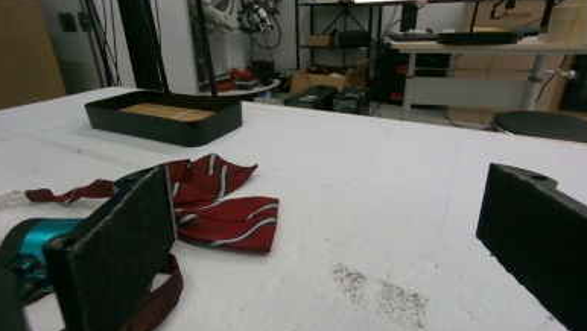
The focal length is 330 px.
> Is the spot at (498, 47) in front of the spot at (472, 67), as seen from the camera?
yes
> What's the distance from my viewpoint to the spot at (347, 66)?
around 2.93m
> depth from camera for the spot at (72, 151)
around 0.36m
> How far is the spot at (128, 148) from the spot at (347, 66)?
around 2.79m
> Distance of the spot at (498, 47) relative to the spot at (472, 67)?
around 1.13m
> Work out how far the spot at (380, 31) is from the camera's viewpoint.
around 2.96m
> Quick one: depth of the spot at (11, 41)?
around 1.59m
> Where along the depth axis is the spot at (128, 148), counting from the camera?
around 0.36m
